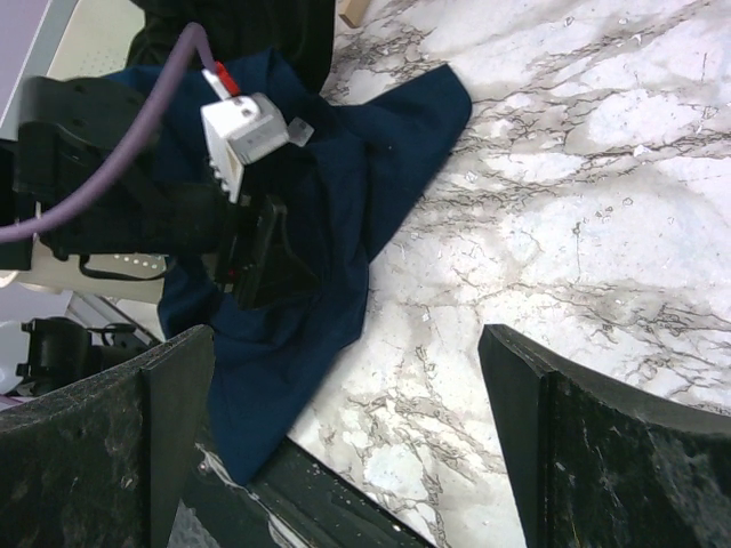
1. Which is farther from the spot the photo was taken from, pixel 232,187 or pixel 336,85?
Pixel 336,85 is farther.
2. what is distance of pixel 363,509 to the camera
It's roughly 361 millimetres from the lens.
3. What's the z-distance of pixel 38,276 from the camera?
Around 403 millimetres.
4. How far off is pixel 537,111 from whoever took this picture?
Depth: 358 millimetres.
5. Distance of pixel 343,380 from camera < 300 millimetres? Yes or no?
No
